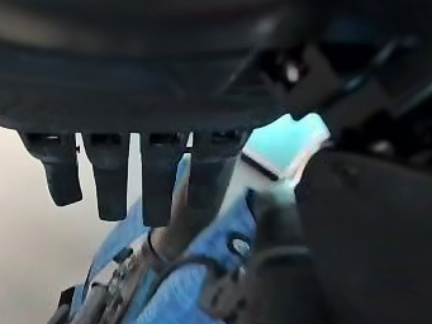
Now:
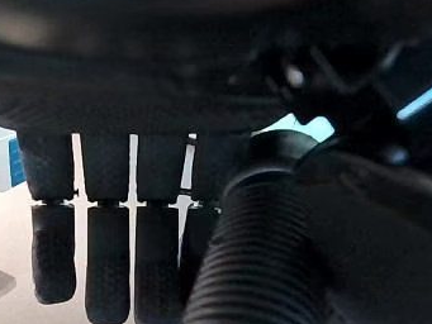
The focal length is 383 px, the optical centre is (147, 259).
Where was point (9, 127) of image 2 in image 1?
on the gripper
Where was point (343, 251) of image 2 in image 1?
on the gripper
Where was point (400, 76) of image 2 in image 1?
on the gripper
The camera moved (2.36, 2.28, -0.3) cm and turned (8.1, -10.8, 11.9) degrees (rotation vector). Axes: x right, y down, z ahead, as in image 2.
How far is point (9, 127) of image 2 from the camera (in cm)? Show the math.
In image 1: it moves with the camera, so can't triangulate
Estimated depth ≈ 7.7 cm
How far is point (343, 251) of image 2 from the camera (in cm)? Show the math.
In image 1: it moves with the camera, so can't triangulate
Estimated depth ≈ 6.1 cm
